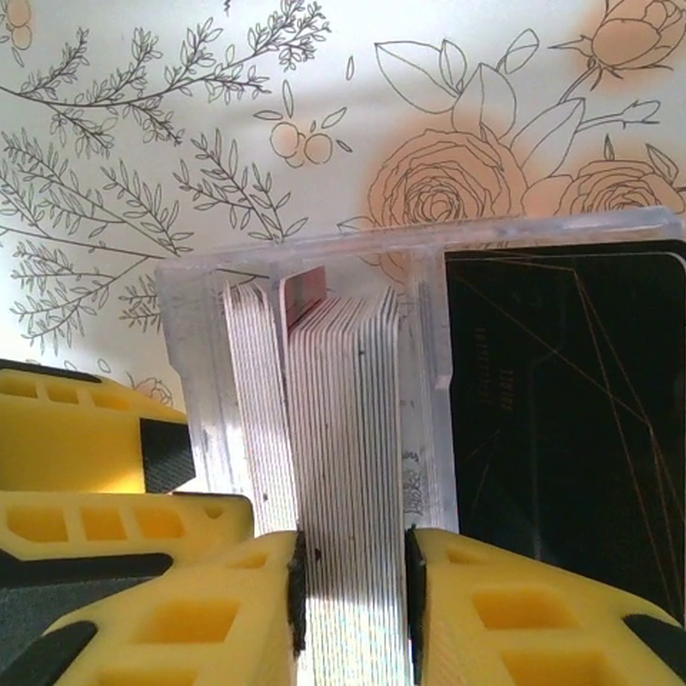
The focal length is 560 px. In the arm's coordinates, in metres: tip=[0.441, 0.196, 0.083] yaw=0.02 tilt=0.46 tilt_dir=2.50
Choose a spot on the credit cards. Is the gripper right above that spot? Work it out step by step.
Credit cards: pixel (346, 415)
Going straight down, the gripper lands at: (357, 555)
Offset right in the image ≈ -0.001 m
Offset up in the image ≈ 0.025 m
Image right, in the arm's axes = (cos(yaw), sin(yaw)) = (cos(0.02), sin(0.02)) = (1.000, 0.020)
Image up, in the arm's axes = (-sin(yaw), cos(yaw)) = (-0.020, 1.000)
Move = offset right × image right + offset up × image up = -0.001 × (1.000, 0.020) + 0.025 × (-0.020, 1.000) = (-0.002, 0.025) m
New position = tip + move = (0.441, 0.196) + (-0.002, 0.025) = (0.439, 0.221) m
Distance to move = √((-0.002)² + 0.025²) = 0.025 m
Lined up (within 0.02 m)? 0.025 ≥ 0.02, so no
